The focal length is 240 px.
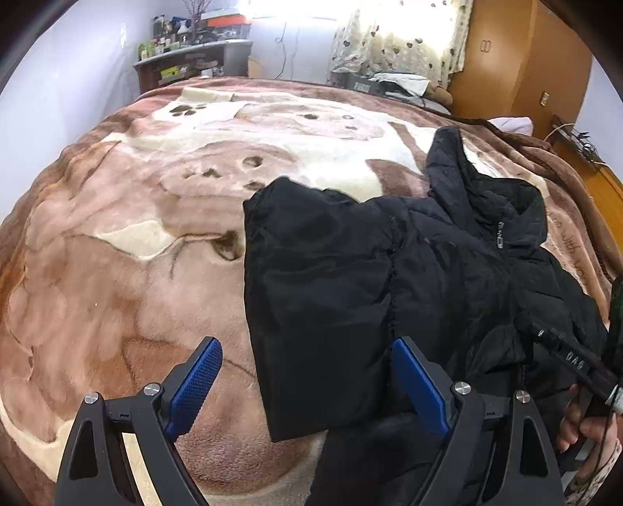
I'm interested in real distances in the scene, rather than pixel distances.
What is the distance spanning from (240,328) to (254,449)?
11.3cm

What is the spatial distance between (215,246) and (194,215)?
0.058 m

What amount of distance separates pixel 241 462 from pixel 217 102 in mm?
800

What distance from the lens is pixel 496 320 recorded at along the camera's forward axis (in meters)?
0.181

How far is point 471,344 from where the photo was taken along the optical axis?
17.5 cm

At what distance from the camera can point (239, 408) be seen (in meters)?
0.173

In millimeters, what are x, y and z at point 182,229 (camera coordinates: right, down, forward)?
(-155, -52, 262)

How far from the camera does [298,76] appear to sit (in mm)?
1325

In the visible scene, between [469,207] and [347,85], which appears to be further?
[347,85]

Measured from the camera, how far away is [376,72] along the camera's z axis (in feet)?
3.830

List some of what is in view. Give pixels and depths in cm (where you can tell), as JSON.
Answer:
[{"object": "heart-patterned curtain", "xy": [389, 39]}, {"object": "cluttered shelf", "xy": [186, 58]}, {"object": "blanket", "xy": [116, 253], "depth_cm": 21.7}, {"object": "wooden wardrobe", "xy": [518, 62]}]

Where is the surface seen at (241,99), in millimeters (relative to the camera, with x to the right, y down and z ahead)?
(-206, -529, 575)

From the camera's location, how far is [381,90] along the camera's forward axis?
3.686 feet

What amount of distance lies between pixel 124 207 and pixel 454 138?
1.789ft

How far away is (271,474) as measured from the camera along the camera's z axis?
0.467ft

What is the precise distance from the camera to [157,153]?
359 mm

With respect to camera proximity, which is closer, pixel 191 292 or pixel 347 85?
pixel 191 292

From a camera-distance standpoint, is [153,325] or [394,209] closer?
[153,325]
